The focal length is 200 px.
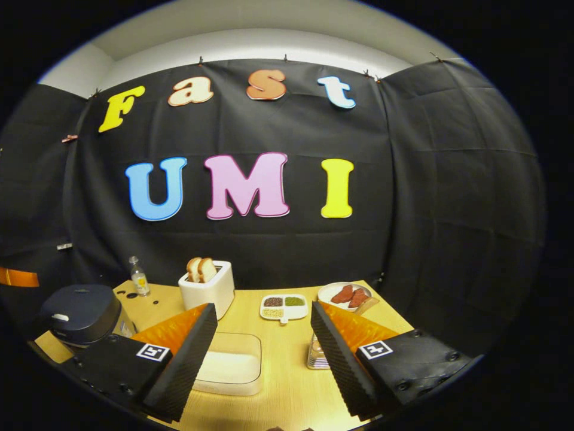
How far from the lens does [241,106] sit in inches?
29.47

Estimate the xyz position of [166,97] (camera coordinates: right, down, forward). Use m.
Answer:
(-0.570, -0.688, 0.640)

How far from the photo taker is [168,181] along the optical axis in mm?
705

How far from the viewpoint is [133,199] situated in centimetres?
67.0

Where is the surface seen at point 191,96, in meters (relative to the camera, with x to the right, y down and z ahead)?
(-0.442, -0.678, 0.681)

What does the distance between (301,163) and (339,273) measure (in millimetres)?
644

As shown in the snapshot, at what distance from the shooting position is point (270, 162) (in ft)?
2.653

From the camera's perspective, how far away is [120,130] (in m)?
0.594

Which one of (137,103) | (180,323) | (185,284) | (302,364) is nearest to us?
(180,323)

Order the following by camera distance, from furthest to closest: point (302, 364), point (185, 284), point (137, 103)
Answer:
point (137, 103) > point (185, 284) > point (302, 364)

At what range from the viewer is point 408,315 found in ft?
2.538

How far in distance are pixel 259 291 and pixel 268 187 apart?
500mm

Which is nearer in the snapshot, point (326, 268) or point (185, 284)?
point (185, 284)

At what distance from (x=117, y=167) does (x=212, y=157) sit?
0.505 metres

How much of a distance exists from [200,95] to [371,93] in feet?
3.344

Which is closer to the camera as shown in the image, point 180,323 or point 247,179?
point 180,323

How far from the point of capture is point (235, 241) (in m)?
0.808

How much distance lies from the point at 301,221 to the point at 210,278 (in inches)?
19.09

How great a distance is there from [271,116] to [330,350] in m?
0.941

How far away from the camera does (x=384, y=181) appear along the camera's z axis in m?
0.949

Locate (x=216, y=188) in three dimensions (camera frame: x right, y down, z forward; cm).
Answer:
(-29.2, -13.2, 76.3)

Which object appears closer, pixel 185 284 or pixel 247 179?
pixel 185 284

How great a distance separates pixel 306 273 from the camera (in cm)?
89.3
